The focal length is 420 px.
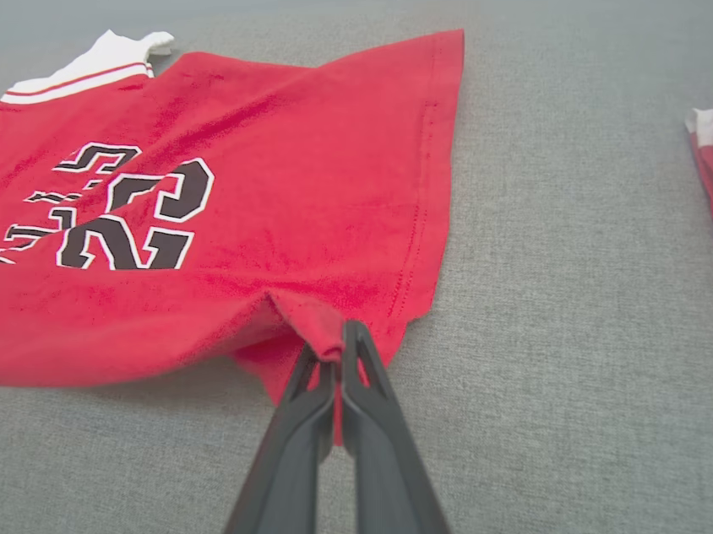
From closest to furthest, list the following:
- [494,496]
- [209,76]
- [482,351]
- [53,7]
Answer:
1. [494,496]
2. [482,351]
3. [209,76]
4. [53,7]

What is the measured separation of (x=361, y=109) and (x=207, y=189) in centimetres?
10.4

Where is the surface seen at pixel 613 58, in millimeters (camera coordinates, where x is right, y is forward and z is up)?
(160, 275, 130)

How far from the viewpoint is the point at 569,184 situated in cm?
22.3

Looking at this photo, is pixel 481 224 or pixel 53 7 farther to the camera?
pixel 53 7

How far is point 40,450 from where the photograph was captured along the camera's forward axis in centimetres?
19.8

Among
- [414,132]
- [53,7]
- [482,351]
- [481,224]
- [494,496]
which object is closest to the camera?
[494,496]

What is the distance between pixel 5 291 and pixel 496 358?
0.800ft

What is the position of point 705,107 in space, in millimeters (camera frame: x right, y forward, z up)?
(192, 242, 88)

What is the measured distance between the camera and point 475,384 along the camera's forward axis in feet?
0.588

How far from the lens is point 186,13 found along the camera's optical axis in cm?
68.3

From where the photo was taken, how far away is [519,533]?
0.154 meters

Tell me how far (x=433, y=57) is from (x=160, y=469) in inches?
10.81

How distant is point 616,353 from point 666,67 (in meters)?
0.194

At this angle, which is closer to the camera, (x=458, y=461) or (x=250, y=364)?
(x=458, y=461)

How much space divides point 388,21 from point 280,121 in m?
0.148

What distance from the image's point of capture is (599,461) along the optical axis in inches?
6.35

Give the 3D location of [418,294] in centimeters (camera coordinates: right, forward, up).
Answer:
(2.8, 19.6, -1.3)

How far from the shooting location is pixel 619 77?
0.865 feet

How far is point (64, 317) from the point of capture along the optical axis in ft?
0.637

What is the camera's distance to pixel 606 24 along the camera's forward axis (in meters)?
0.299

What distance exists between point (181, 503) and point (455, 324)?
0.148 metres

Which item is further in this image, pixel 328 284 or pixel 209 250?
pixel 209 250
